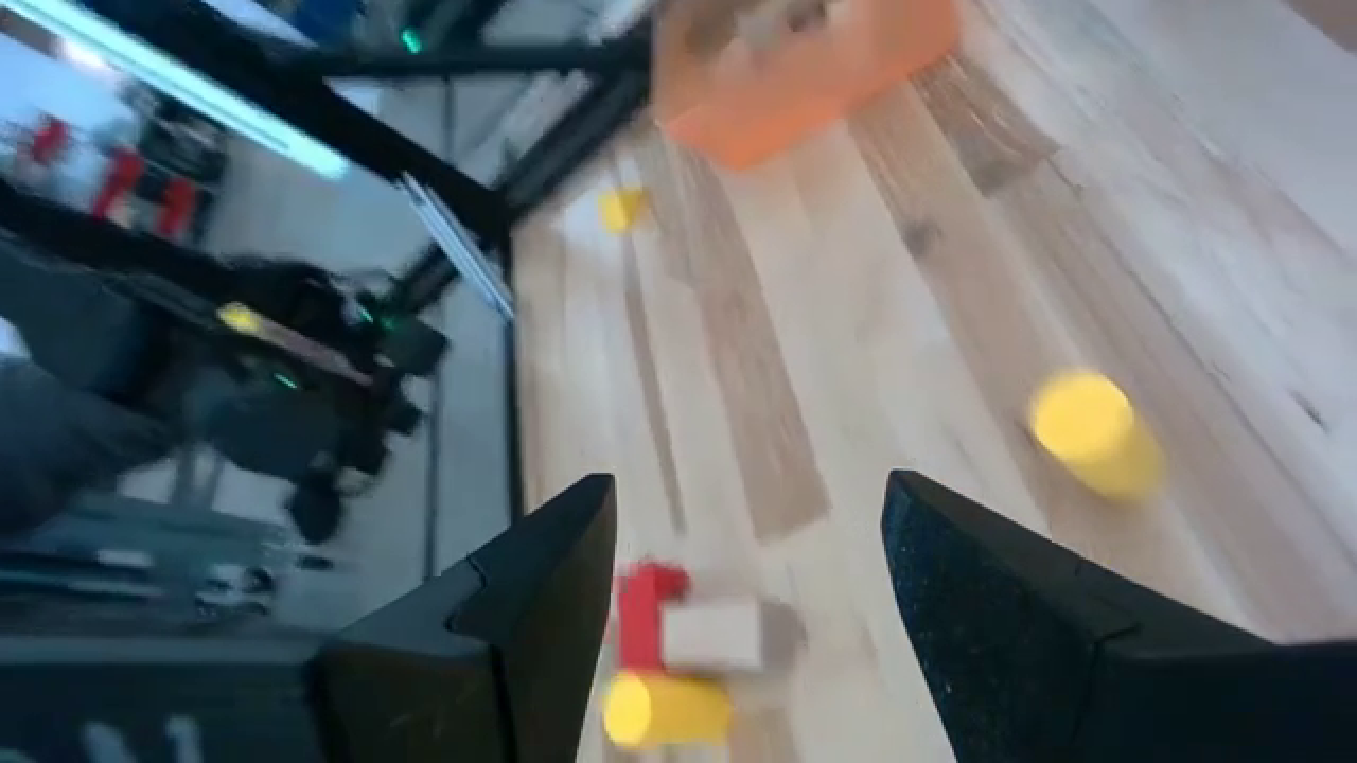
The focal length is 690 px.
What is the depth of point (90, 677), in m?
0.035
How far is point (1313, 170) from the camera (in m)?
0.255
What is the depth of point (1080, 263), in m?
0.301
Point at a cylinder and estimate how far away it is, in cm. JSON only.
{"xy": [1093, 433], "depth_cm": 21.9}
